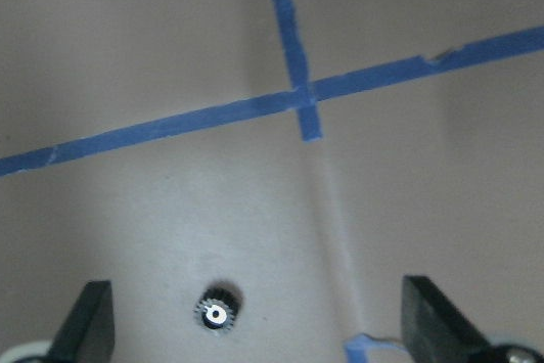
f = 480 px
- the small black toothed bearing gear forward separation from the gripper tips along the approach axis: 0.083 m.
- required lateral move for the small black toothed bearing gear: Left.
- gripper line to the small black toothed bearing gear, vertical (wrist cam): 0.051 m down.
